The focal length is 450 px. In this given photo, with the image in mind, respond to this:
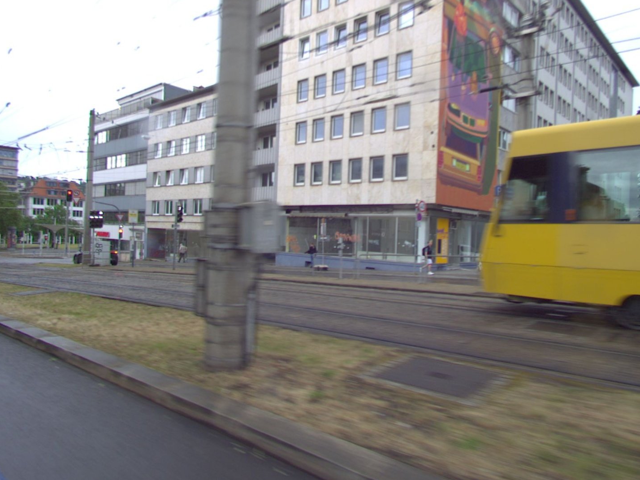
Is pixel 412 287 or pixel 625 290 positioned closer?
pixel 625 290

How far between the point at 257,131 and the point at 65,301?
25.2 feet

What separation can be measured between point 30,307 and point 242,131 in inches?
286

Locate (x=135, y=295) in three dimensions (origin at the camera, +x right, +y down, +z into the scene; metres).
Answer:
(-4.75, 1.39, 11.57)

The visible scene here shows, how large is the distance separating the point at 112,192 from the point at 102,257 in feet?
89.6

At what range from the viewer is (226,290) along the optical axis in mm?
13036

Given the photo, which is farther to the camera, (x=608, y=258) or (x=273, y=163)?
(x=273, y=163)

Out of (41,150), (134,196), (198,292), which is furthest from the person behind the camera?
(134,196)

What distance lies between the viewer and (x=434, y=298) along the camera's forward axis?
1113cm

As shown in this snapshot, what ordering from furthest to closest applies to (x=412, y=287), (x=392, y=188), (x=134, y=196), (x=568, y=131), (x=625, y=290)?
(x=134, y=196) > (x=392, y=188) > (x=412, y=287) > (x=568, y=131) > (x=625, y=290)

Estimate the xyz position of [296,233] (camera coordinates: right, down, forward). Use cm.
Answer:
(-175, -48, 3252)

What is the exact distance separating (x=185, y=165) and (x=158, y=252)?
10705mm

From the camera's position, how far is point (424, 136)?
23.6m

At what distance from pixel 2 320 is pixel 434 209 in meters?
21.0

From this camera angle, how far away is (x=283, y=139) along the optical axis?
101 feet

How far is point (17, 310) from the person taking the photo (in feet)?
28.7

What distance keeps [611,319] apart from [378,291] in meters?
5.70

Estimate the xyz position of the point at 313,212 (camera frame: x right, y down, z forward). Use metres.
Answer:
(-0.46, -1.81, 30.16)

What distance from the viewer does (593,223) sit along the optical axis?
726cm

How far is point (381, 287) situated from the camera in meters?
13.1

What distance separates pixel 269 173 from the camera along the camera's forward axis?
3411 cm

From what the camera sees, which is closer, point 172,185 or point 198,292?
point 198,292

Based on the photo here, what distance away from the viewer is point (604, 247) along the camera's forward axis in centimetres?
718
